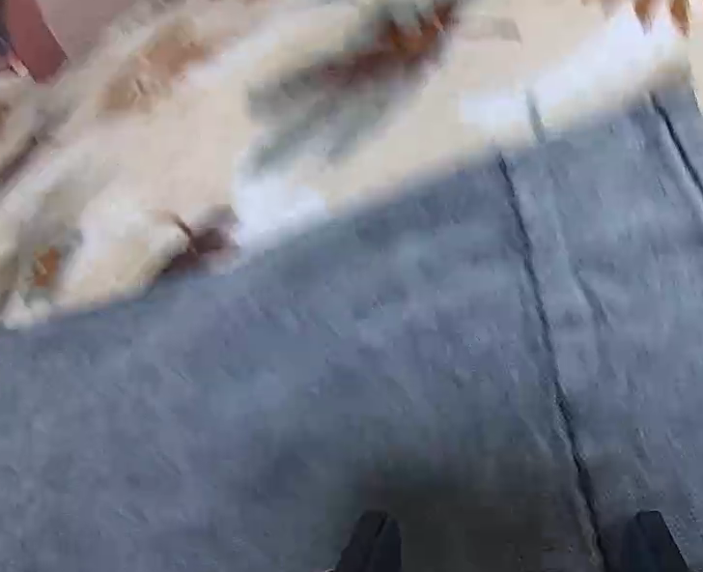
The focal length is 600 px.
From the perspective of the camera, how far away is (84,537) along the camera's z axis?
18.3 centimetres

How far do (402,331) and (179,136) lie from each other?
242 millimetres

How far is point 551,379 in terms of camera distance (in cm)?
13.7

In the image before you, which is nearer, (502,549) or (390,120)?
(502,549)

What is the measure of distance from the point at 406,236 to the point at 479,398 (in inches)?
2.30

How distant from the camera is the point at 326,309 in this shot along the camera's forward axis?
0.179 metres

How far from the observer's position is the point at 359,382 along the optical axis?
16.1cm

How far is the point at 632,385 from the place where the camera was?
0.126 m

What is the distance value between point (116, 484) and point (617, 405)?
163mm

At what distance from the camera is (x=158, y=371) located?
0.205 metres

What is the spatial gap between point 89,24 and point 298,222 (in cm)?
60.6

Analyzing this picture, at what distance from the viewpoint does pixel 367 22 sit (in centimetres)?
33.0

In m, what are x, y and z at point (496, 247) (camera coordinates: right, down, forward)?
(0.040, -0.011, 0.163)

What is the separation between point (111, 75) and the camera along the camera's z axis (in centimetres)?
49.9

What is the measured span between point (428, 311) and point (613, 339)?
0.051m

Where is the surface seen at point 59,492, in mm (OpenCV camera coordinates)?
(-117, 72, 200)

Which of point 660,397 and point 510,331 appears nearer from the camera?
point 660,397

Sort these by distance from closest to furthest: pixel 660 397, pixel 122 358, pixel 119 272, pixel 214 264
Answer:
1. pixel 660 397
2. pixel 122 358
3. pixel 214 264
4. pixel 119 272

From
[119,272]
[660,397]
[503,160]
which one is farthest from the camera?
[119,272]

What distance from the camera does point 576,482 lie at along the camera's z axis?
0.122 metres

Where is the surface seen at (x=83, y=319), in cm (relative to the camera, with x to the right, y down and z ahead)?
(-12.7, 1.1, 25.9)

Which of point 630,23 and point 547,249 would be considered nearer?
point 547,249
